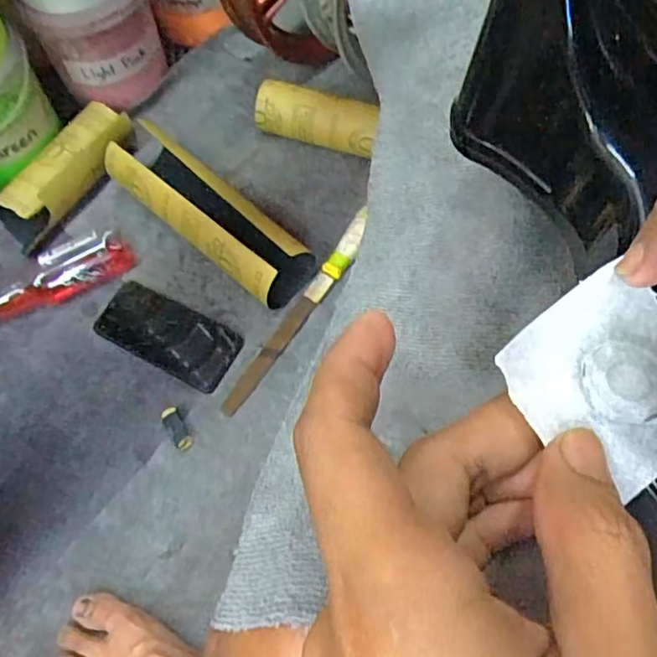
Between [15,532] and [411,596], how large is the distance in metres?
0.65

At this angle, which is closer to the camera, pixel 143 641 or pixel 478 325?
pixel 478 325

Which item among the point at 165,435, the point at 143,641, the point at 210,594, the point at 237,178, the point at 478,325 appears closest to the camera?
the point at 478,325

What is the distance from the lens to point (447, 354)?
27.2 cm

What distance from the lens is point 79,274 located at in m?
0.72

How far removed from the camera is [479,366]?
26.5cm

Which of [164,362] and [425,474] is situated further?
[164,362]

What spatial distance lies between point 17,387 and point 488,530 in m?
0.68

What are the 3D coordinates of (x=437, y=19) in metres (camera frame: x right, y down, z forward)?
(0.052, -0.147, 0.299)

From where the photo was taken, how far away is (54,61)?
0.79m

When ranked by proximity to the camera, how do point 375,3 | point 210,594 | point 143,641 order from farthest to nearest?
1. point 210,594
2. point 143,641
3. point 375,3

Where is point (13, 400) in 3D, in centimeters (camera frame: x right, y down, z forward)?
(-35.6, 8.1, 71.0)

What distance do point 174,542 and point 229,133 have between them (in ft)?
1.74

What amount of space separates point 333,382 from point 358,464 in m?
0.02

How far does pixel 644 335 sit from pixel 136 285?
66.4 cm

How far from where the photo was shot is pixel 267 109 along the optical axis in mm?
805

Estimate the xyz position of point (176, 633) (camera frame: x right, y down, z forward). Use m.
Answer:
(-0.144, 0.289, 0.593)

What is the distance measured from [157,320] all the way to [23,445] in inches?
7.74

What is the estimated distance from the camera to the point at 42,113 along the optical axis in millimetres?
771

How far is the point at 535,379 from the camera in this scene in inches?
6.50

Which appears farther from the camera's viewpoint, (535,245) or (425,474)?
(535,245)

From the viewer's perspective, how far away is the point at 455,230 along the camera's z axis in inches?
11.20

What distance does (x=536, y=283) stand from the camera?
270mm
